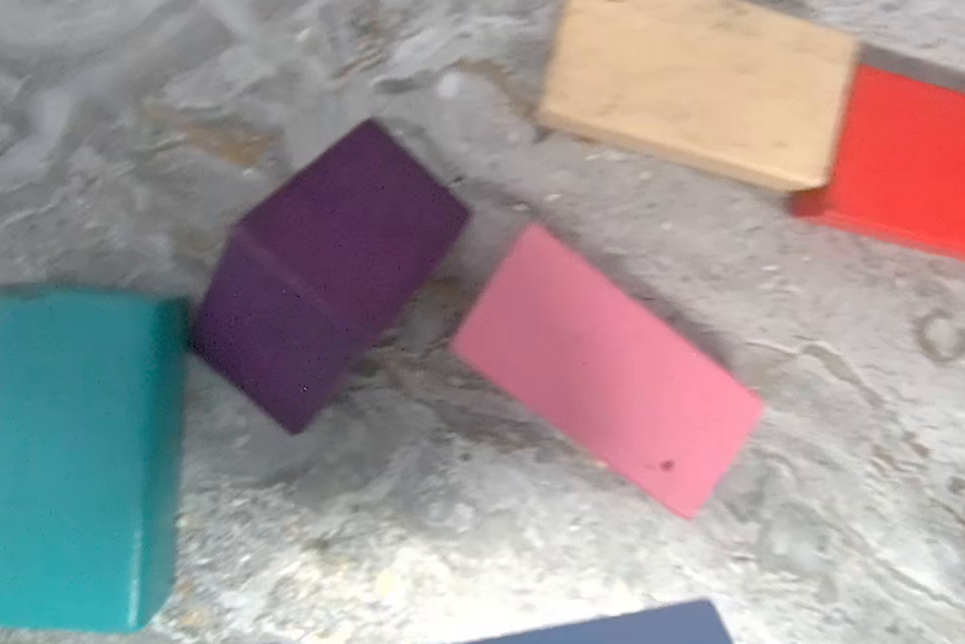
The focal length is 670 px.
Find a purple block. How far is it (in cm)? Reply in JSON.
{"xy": [328, 272], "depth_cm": 11.6}
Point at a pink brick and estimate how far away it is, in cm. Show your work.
Position in the image: (609, 367)
Endpoints: (487, 283), (731, 463)
Apparent size = √((731 - 487)² + (463 - 283)²) = 303 px
Real size ≈ 6.1 cm
Depth = focal length × real size / apparent size = 670 × 6.1 / 303 = 13.5 cm
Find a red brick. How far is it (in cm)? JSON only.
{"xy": [960, 172], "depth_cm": 13.7}
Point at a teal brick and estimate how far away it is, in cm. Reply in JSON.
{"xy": [83, 463], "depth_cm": 12.5}
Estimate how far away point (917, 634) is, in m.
0.160
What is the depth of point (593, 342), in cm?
13.3
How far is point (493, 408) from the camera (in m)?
0.146
